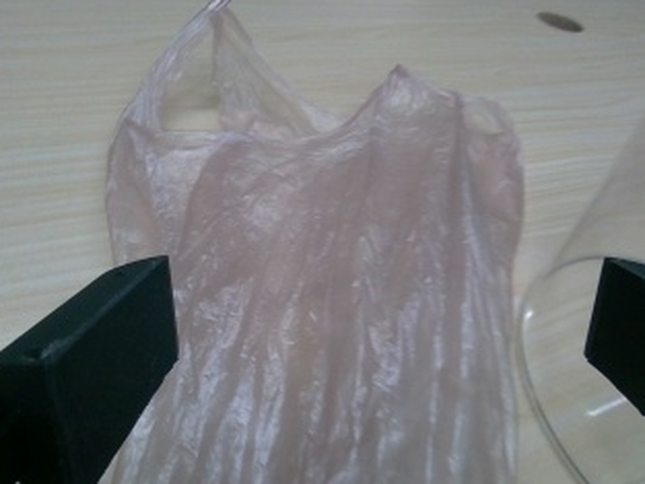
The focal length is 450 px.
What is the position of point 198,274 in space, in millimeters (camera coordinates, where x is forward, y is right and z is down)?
(180, -49, 13)

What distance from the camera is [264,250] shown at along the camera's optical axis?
193 millimetres

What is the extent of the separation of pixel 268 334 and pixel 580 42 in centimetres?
43.8

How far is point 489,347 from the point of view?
17.4 cm

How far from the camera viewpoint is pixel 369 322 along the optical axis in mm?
175

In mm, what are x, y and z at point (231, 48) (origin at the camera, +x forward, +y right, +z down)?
(309, -62, -133)

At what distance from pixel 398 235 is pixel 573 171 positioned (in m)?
0.14

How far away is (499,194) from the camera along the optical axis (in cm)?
24.1

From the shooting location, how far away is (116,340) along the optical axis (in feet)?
0.24

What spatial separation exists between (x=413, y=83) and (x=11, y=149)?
9.57 inches

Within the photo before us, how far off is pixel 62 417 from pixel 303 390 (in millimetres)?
101

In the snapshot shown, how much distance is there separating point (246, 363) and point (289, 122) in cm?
15.2

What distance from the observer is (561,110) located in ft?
1.05

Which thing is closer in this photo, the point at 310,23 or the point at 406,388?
the point at 406,388

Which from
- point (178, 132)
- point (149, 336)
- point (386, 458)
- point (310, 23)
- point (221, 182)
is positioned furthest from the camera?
point (310, 23)

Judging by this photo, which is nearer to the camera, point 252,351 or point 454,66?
point 252,351

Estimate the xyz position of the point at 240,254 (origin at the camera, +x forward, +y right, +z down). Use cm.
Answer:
(18.9, -3.4, 0.5)

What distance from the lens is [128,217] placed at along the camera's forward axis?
7.62 inches

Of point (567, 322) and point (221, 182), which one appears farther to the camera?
point (221, 182)

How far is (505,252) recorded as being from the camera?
21.1 cm

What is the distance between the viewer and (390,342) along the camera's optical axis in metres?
0.17

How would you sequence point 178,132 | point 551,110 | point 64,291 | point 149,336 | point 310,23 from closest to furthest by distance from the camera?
1. point 149,336
2. point 64,291
3. point 178,132
4. point 551,110
5. point 310,23

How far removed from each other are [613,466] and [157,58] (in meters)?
0.31
